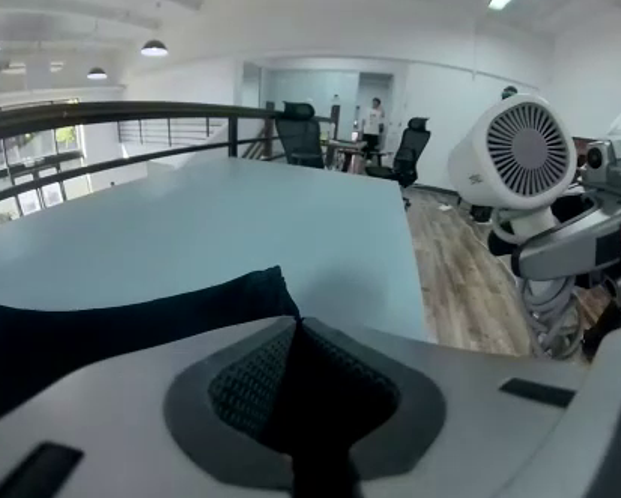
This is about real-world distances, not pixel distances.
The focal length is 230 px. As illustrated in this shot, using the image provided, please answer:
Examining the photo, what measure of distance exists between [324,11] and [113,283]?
196.33 inches

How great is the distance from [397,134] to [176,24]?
605.4cm

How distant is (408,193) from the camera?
3.62 metres

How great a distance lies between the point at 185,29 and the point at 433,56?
18.169 ft

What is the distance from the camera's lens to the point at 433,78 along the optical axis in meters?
2.94

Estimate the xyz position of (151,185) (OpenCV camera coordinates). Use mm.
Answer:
(-490, -179, 584)

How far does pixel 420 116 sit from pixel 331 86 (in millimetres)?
2349

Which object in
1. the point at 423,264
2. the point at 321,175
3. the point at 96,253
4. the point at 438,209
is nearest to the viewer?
the point at 96,253

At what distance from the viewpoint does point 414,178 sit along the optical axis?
2549mm

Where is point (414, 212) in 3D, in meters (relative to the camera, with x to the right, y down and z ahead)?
(1.373, -0.443, 2.850)

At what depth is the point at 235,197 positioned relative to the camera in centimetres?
56.9

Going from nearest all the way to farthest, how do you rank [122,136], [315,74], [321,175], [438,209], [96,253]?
1. [96,253]
2. [321,175]
3. [438,209]
4. [315,74]
5. [122,136]

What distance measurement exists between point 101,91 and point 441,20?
8706 millimetres

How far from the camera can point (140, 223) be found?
15.40 inches

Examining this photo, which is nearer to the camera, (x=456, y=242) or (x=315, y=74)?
(x=456, y=242)

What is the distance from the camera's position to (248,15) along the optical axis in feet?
9.91

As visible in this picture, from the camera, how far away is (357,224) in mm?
494

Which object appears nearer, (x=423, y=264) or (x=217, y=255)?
(x=217, y=255)

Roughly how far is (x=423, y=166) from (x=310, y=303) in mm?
4300

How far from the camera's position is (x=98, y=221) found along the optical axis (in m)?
0.36

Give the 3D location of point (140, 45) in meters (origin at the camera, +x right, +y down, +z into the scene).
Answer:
(-4.768, -5.466, 3.746)

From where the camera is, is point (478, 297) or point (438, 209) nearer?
point (478, 297)

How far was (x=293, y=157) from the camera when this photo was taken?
5.163 ft
